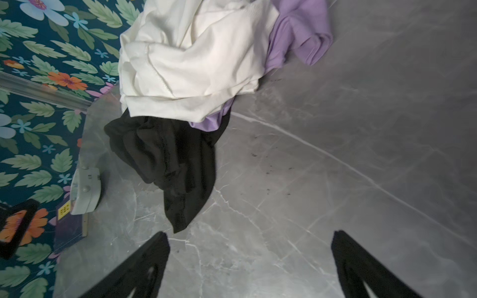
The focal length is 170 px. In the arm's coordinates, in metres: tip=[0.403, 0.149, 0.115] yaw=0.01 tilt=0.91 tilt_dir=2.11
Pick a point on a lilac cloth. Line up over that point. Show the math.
Lilac cloth: at (302, 31)
Where the gripper would land: (299, 218)
Offset right in the image ≈ 0.031 m
Offset up in the image ≈ 0.184 m
Image right, in the arm's axes = (cos(yaw), sin(yaw)) = (cos(0.01), sin(0.01)) = (1.000, 0.010)
Image up, in the arm's axes = (-sin(yaw), cos(yaw)) = (-0.010, 1.000)
Move = offset right * image right + offset up * image up = 0.031 * (1.000, 0.010) + 0.184 * (-0.010, 1.000) = (0.029, 0.184) m
Goal = tip + move = (0.403, 0.149) + (0.029, 0.184) = (0.432, 0.333) m
Length of the move = sqrt(0.029^2 + 0.184^2) = 0.186 m
Lined up to begin with (within 0.02 m)? 0.186 >= 0.02, so no
